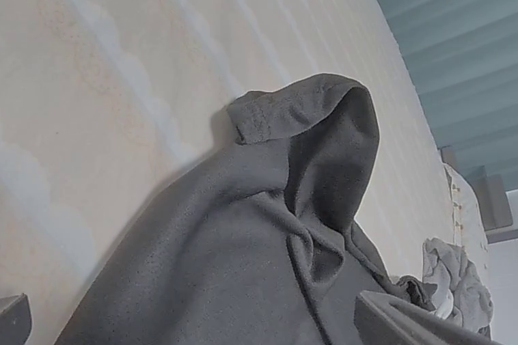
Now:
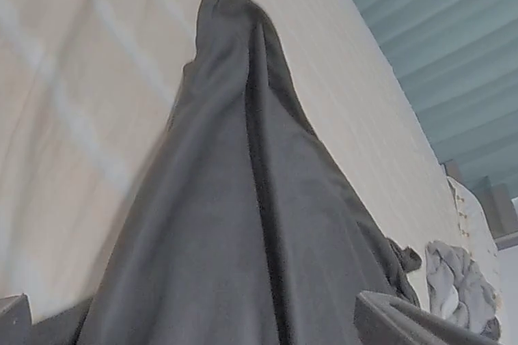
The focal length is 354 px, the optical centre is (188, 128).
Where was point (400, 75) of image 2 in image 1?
[404, 54]
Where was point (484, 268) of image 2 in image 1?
[478, 268]
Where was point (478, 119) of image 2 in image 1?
[479, 107]
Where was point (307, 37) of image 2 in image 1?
[316, 2]
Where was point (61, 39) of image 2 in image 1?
out of view
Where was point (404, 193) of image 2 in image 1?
[406, 185]
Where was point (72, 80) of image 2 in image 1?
out of view
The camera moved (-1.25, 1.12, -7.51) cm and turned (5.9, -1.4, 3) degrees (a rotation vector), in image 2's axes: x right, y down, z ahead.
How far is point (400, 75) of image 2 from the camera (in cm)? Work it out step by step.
Same point in image 1: (404, 54)
Lens distortion: too large to triangulate
Estimated depth ≈ 146.4 cm
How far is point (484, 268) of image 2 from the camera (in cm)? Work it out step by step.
Same point in image 1: (478, 268)
Lens distortion: too large to triangulate
Estimated depth ≈ 89.0 cm
